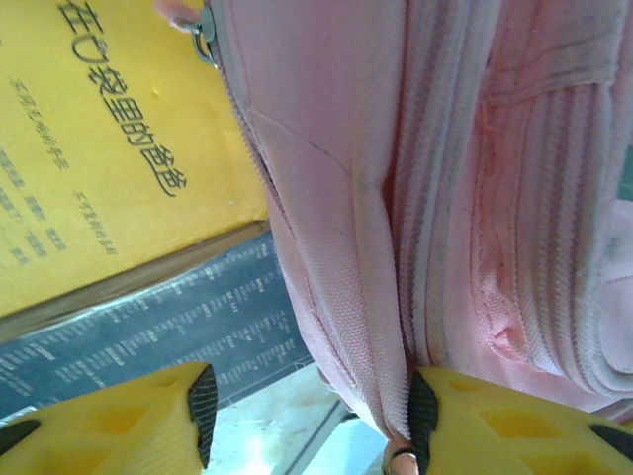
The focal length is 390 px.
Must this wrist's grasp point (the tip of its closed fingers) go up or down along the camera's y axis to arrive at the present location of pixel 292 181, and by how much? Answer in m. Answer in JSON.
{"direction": "up", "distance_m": 0.048}

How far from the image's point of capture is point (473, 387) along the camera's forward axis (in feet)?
0.26

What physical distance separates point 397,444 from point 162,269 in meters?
0.13

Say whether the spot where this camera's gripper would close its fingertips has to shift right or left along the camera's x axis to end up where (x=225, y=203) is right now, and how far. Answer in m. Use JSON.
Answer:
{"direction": "left", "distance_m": 0.040}

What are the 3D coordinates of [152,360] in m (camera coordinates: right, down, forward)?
(-0.087, 0.066, 0.213)

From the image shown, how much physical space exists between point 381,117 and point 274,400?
0.26m

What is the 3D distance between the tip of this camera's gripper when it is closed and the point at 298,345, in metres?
0.17

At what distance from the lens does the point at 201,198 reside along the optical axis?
17.3 centimetres

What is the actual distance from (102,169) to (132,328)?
0.09 metres

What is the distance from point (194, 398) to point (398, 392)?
0.153 ft

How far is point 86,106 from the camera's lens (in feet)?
0.45

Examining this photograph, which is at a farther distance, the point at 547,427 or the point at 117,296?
the point at 117,296

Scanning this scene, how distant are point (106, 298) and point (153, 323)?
3.2cm

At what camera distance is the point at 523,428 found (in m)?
0.07

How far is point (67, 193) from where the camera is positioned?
147 millimetres

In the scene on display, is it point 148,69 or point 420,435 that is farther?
point 148,69

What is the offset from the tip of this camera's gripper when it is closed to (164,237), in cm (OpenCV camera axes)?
(-6.6, -3.6, 8.2)

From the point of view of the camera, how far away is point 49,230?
0.496 ft

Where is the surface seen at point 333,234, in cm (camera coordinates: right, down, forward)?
(0.5, -0.2, 8.9)

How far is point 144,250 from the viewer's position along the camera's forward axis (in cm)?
17.4

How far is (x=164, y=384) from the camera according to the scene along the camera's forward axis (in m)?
0.08

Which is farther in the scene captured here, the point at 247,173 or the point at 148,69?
the point at 247,173

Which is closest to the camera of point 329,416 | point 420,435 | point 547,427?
point 547,427

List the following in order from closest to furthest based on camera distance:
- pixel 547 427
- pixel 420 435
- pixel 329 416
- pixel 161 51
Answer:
pixel 547 427 → pixel 420 435 → pixel 161 51 → pixel 329 416

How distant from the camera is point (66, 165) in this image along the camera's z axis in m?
0.14

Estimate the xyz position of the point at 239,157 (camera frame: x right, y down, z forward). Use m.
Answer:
(-0.031, -0.036, 0.171)
